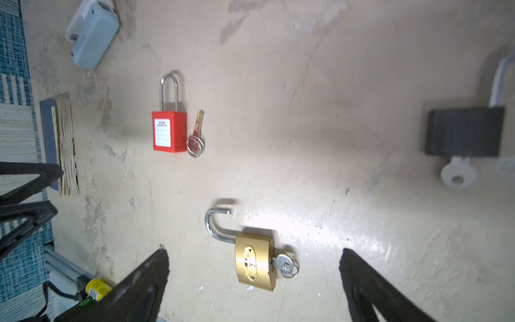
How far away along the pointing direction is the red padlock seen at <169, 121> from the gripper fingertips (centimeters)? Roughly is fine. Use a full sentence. Along where the gripper points, the separation between its tips and the red padlock seen at <169, 121> is 14 centimeters.
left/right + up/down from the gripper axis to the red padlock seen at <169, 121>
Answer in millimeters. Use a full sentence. The in-plane displacement from the gripper axis to the red padlock seen at <169, 121> amounts to 96 millimeters to the left and 29 millimeters up.
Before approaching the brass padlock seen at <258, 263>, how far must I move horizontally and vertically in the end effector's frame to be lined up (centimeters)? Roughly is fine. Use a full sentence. To line the gripper up with the brass padlock seen at <258, 263> in its own frame, it should move 1 centimeter to the right and 8 centimeters down.
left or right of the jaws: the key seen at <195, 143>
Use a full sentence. Relative to the end effector, the key seen at <195, 143> falls on the left.
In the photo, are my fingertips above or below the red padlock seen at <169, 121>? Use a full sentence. The fingertips appear below the red padlock seen at <169, 121> in the photo.
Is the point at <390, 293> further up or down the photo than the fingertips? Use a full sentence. In the photo, the point at <390, 293> appears further down.
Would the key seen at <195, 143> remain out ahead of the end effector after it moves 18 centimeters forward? no
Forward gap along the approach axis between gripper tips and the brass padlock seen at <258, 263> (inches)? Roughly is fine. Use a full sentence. Along the tool axis, the brass padlock seen at <258, 263> sits beyond the tool tip by 2 inches.
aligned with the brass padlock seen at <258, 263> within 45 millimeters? no
